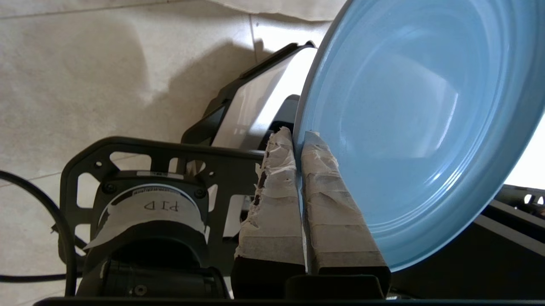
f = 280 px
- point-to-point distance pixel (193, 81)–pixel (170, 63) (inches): 2.6
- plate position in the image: (417, 128)
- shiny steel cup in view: no
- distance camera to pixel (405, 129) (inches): 7.3
